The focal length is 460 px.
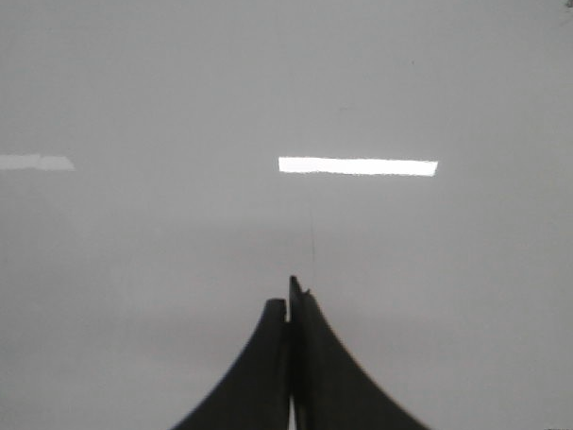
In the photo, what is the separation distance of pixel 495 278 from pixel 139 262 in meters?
0.231

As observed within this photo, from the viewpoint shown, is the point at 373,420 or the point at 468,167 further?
the point at 468,167

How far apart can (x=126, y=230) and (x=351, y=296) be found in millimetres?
157

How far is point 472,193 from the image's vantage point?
0.974ft

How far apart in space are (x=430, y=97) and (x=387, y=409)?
0.268 metres

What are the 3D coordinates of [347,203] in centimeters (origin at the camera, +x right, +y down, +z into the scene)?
(4.0, -0.7, 30.2)

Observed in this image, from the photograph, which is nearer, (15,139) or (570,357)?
(570,357)

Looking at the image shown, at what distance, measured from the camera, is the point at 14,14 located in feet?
1.076

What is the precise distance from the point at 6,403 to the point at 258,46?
307 mm

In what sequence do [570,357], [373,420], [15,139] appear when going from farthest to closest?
[15,139], [570,357], [373,420]

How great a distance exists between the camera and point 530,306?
291 mm

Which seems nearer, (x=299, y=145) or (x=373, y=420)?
(x=373, y=420)

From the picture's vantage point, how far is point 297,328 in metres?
0.096

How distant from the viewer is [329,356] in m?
0.085

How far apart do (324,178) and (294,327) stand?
8.43 inches

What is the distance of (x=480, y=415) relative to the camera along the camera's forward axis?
30.0 cm

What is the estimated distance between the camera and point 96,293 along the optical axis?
0.322 meters

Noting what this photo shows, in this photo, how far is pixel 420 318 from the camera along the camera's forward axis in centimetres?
29.7

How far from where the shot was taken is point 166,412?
12.73 inches

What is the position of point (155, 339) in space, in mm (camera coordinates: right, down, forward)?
(-90, 85, 321)

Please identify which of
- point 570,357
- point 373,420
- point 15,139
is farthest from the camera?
point 15,139

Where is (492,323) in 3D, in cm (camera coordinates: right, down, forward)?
(12.9, 6.8, 29.6)

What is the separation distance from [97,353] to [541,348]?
291 millimetres
